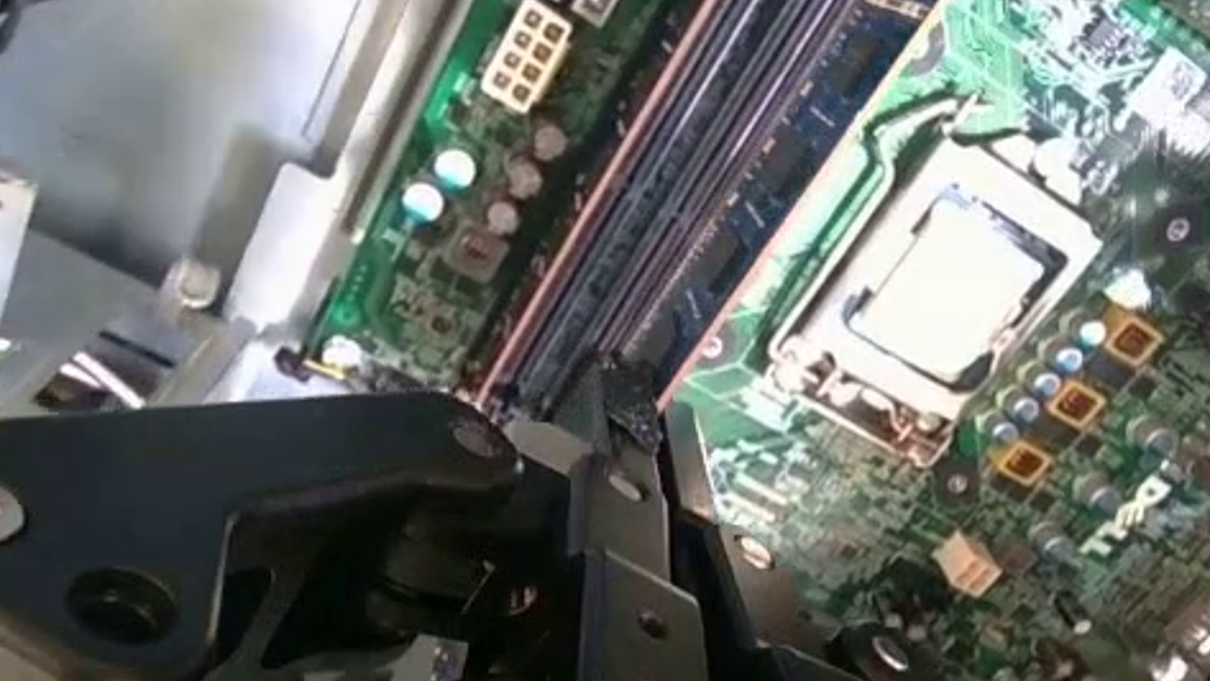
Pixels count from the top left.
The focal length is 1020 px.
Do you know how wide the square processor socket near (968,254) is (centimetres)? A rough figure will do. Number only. 7
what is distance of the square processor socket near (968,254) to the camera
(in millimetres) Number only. 221
